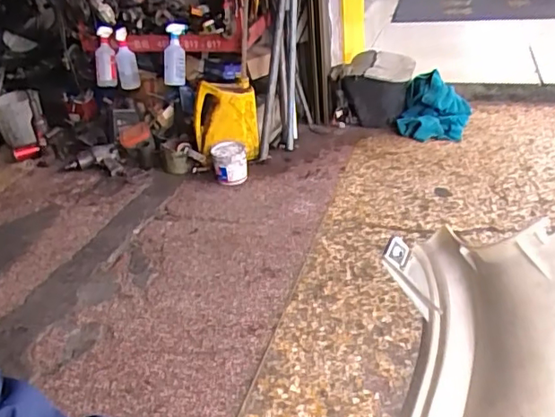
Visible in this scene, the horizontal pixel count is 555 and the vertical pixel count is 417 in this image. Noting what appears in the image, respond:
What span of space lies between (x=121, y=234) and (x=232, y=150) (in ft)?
1.58

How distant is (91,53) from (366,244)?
130.9 cm

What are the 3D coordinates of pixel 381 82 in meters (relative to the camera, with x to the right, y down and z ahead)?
(0.439, -0.534, 2.333)

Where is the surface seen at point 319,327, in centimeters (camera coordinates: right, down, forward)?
(9.6, 27.2, 126.6)

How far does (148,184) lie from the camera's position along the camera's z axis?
1.97 meters

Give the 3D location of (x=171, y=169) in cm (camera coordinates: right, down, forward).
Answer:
(-39.1, -14.3, 205.9)

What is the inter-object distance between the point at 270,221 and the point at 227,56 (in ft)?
2.50

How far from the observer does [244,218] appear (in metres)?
1.73

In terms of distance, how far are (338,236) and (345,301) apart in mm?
289

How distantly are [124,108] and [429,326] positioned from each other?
2.03 meters

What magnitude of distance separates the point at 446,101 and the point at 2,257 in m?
1.72

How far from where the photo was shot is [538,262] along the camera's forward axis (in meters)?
0.27

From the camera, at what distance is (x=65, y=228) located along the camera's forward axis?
5.724 ft

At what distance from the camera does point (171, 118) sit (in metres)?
2.22

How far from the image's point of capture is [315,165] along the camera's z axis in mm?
2032

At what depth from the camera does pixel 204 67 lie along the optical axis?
221.8 centimetres

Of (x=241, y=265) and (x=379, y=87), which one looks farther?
(x=379, y=87)

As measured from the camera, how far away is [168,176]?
2.02 m

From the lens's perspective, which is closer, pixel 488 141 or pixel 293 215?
pixel 293 215

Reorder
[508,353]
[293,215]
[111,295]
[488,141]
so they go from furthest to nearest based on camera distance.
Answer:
[488,141] > [293,215] > [111,295] > [508,353]

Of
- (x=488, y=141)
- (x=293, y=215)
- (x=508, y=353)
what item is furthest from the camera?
(x=488, y=141)

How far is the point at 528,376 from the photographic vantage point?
0.28m

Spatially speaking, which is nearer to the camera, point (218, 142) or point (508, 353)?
point (508, 353)
